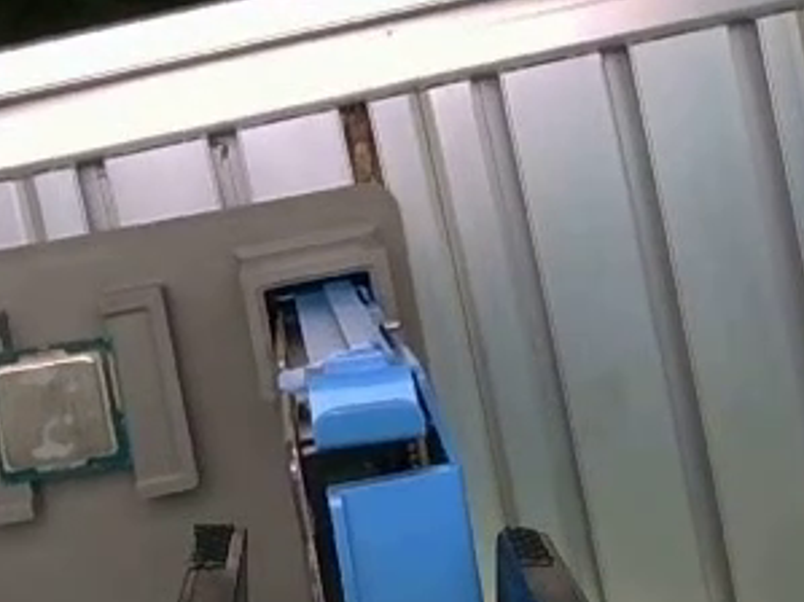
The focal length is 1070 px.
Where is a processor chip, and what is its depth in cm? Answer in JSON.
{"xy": [52, 404], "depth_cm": 29.5}
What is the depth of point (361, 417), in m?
0.155
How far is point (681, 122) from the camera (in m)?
0.319
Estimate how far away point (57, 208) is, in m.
0.314
